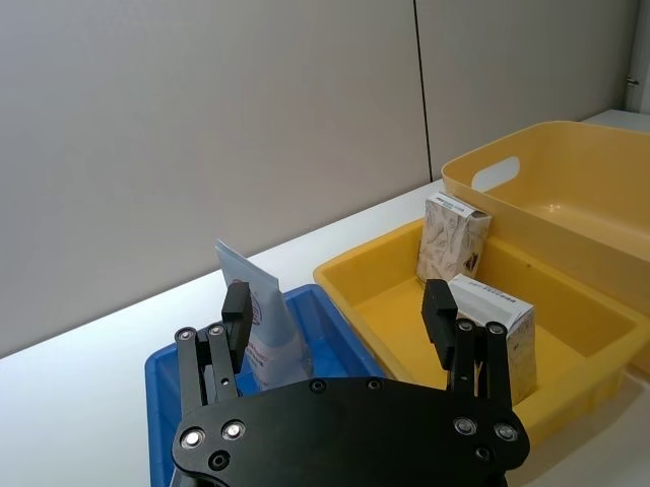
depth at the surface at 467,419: 11.3cm
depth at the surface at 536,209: 53.5cm
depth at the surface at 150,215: 53.2cm
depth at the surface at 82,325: 54.7cm
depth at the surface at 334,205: 67.7cm
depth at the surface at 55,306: 52.1cm
